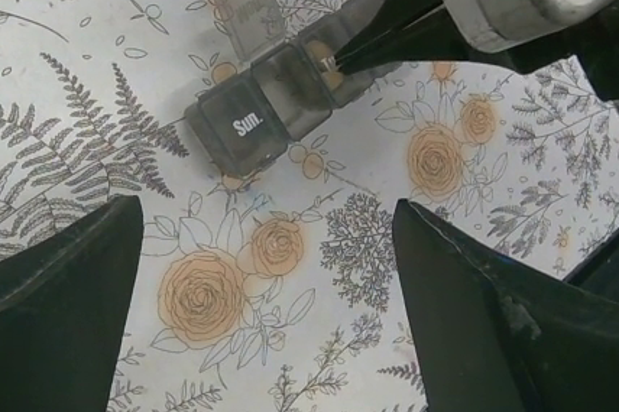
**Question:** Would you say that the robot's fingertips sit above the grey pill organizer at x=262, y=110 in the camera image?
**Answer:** no

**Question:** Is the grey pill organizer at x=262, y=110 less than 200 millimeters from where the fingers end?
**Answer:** yes

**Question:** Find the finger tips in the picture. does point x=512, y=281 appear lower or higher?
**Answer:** lower

